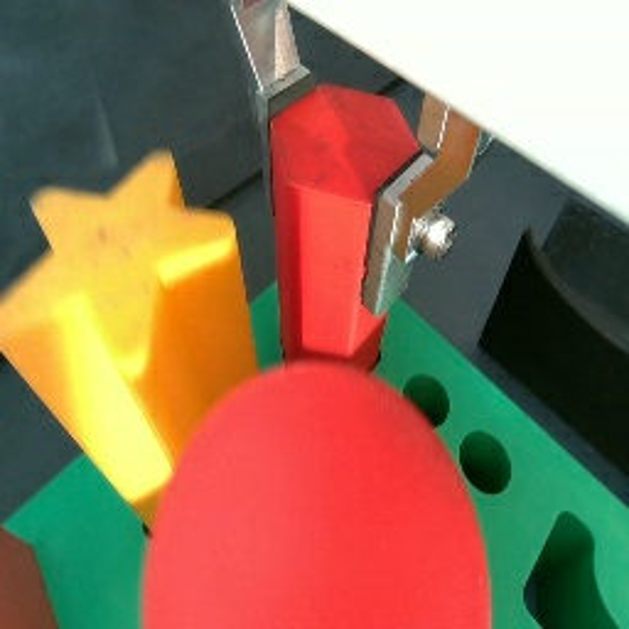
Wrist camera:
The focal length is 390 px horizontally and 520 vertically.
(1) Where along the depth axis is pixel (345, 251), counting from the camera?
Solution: Close to 12.7 cm.
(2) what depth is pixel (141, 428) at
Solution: Somewhere near 11.5 cm.
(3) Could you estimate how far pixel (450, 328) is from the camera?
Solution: The depth is 26.4 cm.
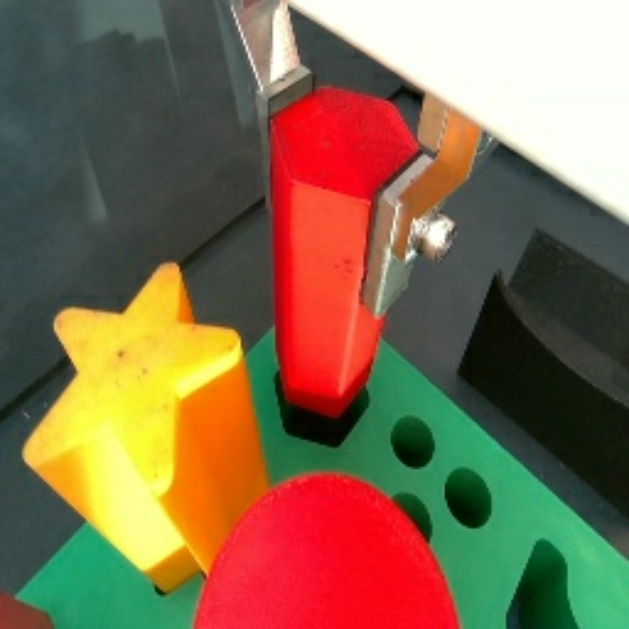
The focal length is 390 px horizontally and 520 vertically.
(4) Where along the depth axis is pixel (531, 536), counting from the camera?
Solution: Close to 17.3 cm.
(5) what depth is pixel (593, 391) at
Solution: Somewhere near 20.4 cm.
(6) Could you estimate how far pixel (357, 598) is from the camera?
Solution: The depth is 7.1 cm.
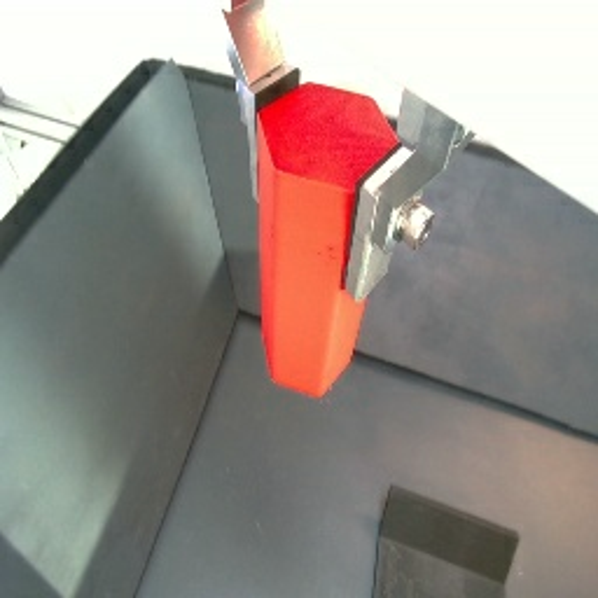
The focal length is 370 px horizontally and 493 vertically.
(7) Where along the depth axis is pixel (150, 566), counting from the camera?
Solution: Close to 33.9 cm.
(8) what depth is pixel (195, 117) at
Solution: Somewhere near 45.5 cm.
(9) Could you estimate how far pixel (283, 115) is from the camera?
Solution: The depth is 13.7 cm.
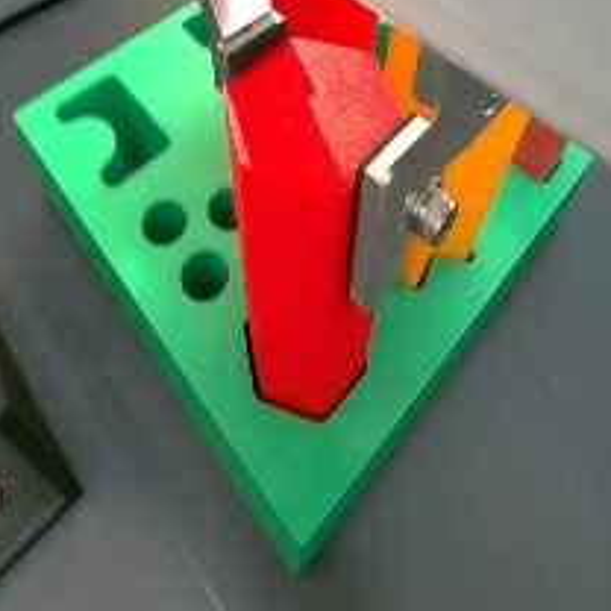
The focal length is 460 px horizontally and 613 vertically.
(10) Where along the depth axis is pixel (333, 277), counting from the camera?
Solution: Close to 13.8 cm.
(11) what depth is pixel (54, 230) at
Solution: Somewhere near 27.4 cm.
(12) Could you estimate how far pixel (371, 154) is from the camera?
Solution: The depth is 12.0 cm.
